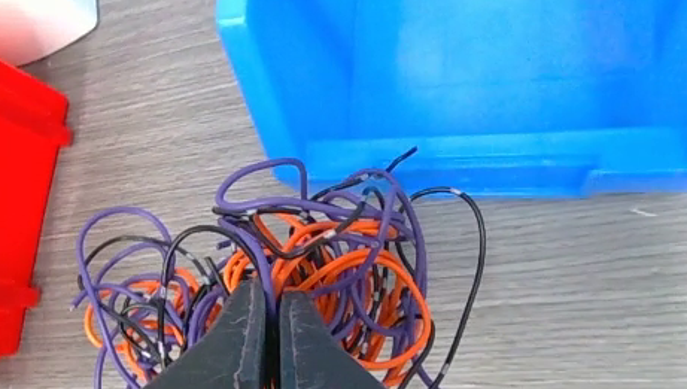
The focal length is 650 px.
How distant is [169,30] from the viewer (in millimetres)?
347

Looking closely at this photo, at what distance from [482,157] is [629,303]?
3.39 inches

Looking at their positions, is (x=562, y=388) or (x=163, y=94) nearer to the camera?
(x=562, y=388)

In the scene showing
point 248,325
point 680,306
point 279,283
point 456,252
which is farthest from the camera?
point 456,252

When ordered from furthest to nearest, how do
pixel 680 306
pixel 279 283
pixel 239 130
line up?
pixel 239 130
pixel 680 306
pixel 279 283

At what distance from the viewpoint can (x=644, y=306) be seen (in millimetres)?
252

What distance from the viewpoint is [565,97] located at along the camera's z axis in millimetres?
277

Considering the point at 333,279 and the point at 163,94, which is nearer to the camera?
the point at 333,279

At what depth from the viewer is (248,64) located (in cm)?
21.1

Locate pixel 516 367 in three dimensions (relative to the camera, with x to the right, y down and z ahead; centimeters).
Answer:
(6.8, 6.9, 25.9)

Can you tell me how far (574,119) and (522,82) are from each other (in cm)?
2.7

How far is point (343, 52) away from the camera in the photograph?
294mm

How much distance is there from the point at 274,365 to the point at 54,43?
307 millimetres

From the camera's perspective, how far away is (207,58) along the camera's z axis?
1.101 feet

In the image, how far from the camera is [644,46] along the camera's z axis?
0.893 ft

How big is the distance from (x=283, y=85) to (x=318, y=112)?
3.5 centimetres

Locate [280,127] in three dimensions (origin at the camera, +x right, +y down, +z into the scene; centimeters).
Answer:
(-2.3, -2.3, 22.8)

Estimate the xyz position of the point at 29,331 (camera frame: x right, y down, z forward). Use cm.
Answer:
(-16.9, 7.4, 32.9)

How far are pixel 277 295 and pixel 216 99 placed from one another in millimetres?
209

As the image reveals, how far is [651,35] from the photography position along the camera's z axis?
0.894ft

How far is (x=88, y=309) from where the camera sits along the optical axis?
1.038 feet
